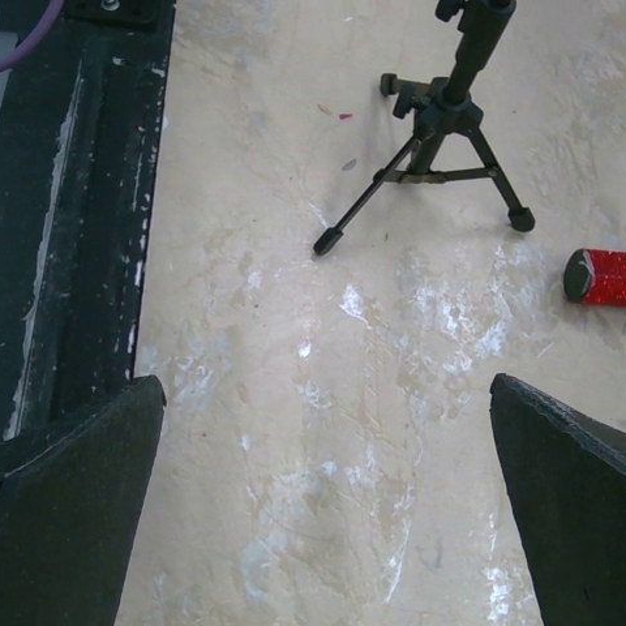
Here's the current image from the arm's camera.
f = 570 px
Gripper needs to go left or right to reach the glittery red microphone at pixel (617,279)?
right

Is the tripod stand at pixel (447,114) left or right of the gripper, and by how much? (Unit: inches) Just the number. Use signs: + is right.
2.9

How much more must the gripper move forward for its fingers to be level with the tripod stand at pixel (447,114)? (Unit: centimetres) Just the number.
24.2

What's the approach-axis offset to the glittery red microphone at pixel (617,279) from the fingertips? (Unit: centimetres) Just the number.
20.2

